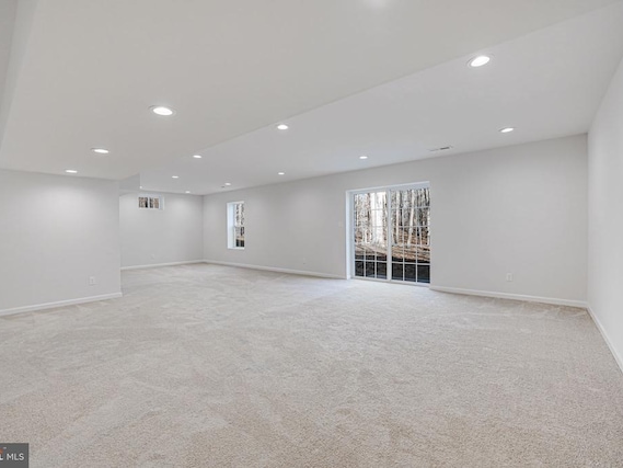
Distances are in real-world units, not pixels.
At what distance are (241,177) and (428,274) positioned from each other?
483 centimetres

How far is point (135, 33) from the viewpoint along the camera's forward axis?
1.47 metres

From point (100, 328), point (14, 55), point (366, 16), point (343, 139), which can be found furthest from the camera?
point (343, 139)

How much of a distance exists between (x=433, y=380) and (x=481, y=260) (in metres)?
3.64

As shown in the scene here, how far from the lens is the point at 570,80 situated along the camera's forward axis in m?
2.94

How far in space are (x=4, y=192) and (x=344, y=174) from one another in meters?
6.03

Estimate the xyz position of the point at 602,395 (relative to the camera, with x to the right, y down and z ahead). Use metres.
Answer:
(2.06, 1.14, 2.30)

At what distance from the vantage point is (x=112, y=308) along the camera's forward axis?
15.8ft

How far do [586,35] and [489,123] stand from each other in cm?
185

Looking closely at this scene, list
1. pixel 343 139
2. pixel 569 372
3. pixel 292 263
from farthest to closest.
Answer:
1. pixel 292 263
2. pixel 343 139
3. pixel 569 372

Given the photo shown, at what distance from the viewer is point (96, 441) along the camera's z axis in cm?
179

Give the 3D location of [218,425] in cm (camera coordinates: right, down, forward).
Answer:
(-57, 118, 194)

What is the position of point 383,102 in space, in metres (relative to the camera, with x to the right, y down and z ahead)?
(0.74, -1.35, 3.29)

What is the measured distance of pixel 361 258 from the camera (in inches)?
297

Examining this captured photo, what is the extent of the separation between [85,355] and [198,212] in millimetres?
8781

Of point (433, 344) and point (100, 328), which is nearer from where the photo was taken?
point (433, 344)

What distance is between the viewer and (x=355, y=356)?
298 centimetres

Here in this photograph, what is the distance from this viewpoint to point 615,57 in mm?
2555

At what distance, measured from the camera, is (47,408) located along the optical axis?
2117mm

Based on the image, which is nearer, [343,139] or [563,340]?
[563,340]

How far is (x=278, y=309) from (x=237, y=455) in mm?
3018

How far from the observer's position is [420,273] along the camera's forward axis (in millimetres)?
6562

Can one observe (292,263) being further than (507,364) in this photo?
Yes
